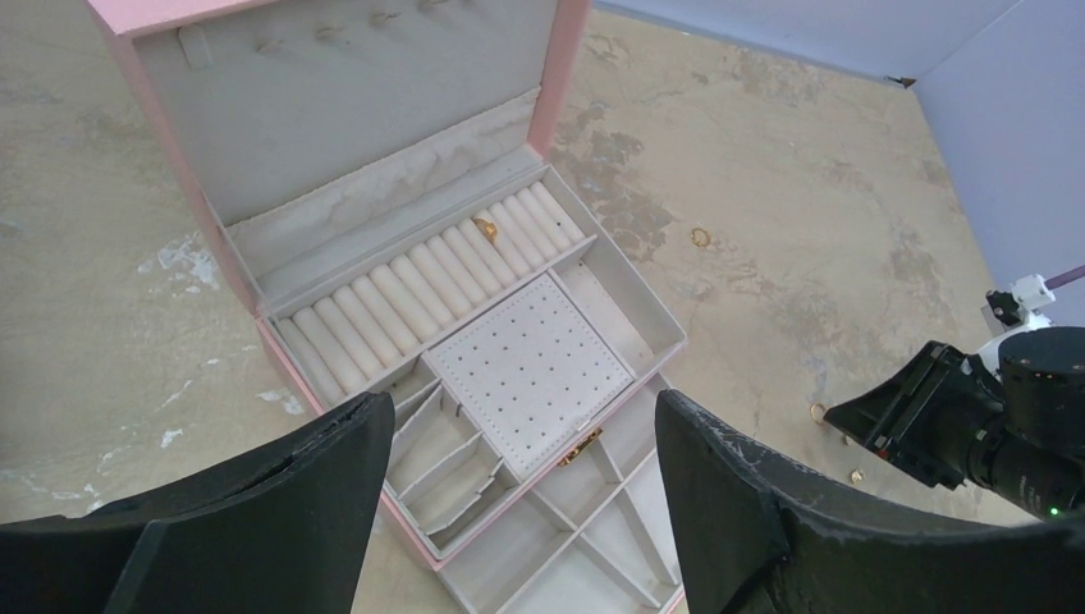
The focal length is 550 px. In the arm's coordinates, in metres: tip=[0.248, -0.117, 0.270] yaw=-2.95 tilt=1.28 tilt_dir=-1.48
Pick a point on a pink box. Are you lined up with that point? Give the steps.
Pink box: at (320, 102)
Spot straight below the gripper: (422, 487)
Error right in the picture ≈ -0.078 m
Error up in the picture ≈ 0.152 m
Picture right, in the arm's axes = (cos(yaw), sin(yaw)) = (cos(-2.95), sin(-2.95)) = (-0.982, -0.190)
Picture up, in the arm's axes = (-sin(yaw), cos(yaw)) = (0.190, -0.982)
Move = error right * picture right + error up * picture up = -0.078 * (-0.982, -0.190) + 0.152 * (0.190, -0.982) = (0.105, -0.134) m
Goal = tip + move = (0.248, -0.117) + (0.105, -0.134) = (0.353, -0.251) m
Length of the move = sqrt(0.105^2 + (-0.134)^2) = 0.170 m
Lined up (within 0.02 m)? 0.170 >= 0.02, so no
